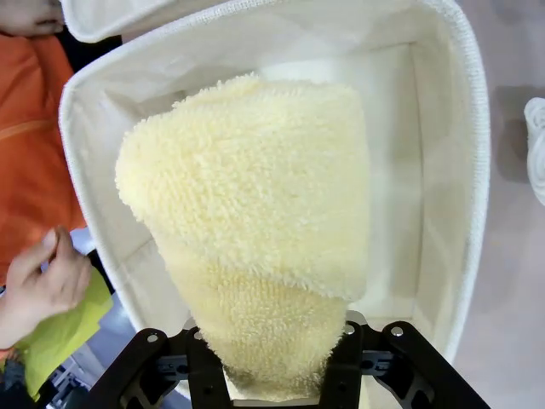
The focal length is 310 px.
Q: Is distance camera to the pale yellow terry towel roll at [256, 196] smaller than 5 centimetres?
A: no
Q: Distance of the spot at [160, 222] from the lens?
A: The spot at [160, 222] appears at a camera distance of 7.2 centimetres.
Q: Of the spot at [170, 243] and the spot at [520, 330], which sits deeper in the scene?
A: As for the spot at [170, 243] and the spot at [520, 330], the farther away is the spot at [520, 330].
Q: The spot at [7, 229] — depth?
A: The image puts the spot at [7, 229] at a depth of 31.9 centimetres.
